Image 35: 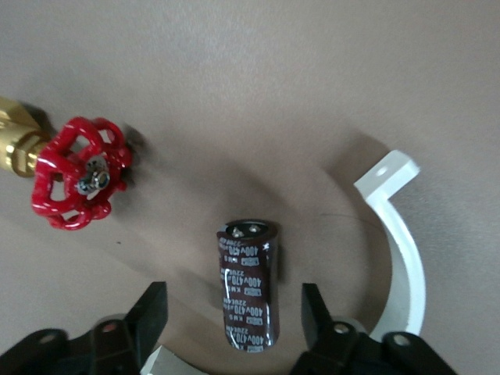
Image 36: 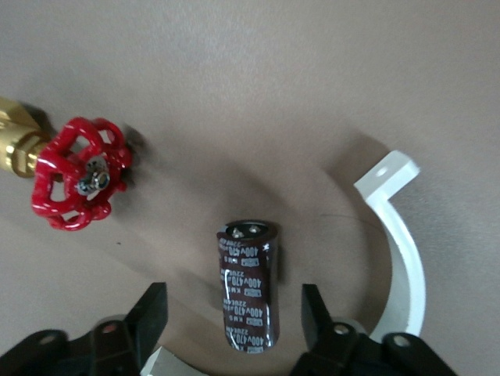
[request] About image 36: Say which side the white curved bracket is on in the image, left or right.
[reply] right
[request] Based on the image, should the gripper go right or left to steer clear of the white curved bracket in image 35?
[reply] left
